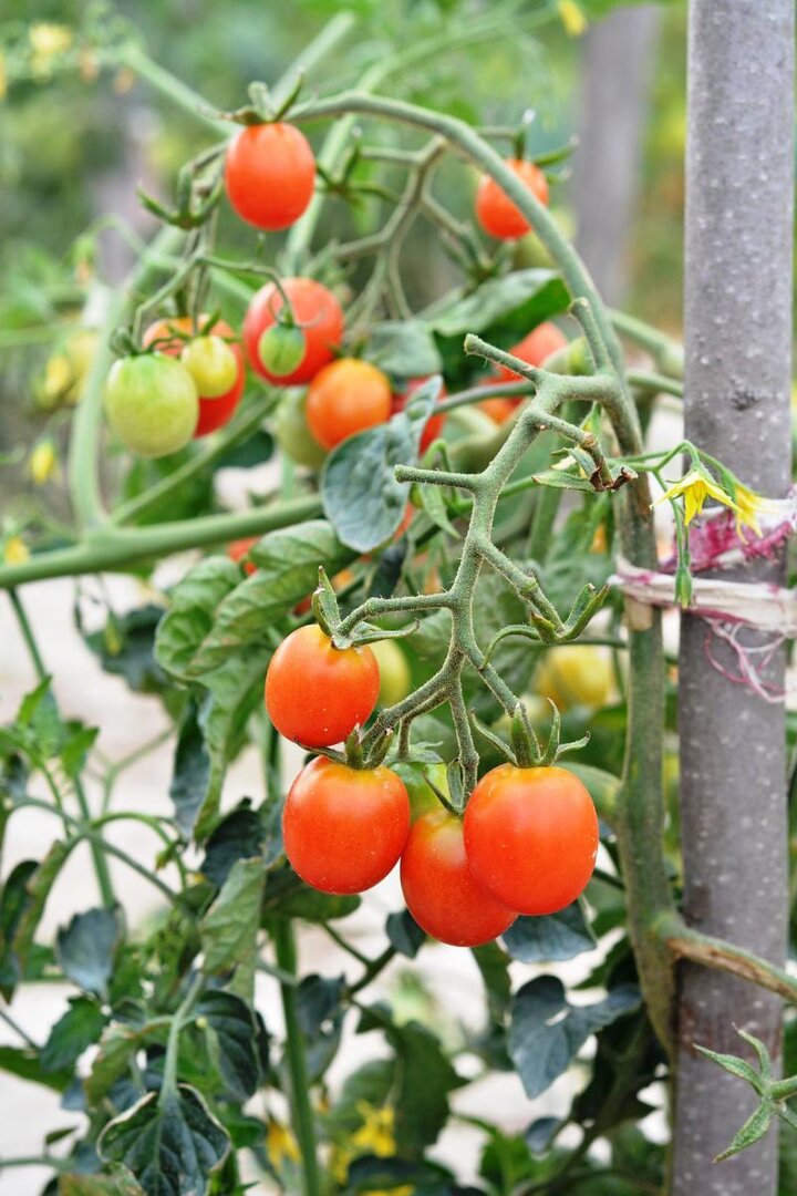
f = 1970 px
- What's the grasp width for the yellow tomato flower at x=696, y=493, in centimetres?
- 1.9 centimetres
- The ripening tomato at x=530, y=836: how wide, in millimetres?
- 35 millimetres
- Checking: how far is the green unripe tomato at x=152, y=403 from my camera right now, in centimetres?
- 66.9 centimetres
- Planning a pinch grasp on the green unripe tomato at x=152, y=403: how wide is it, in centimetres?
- 3.2 centimetres
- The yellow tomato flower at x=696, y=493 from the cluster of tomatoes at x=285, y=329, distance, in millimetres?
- 192 millimetres
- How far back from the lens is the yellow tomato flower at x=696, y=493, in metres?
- 0.555 metres
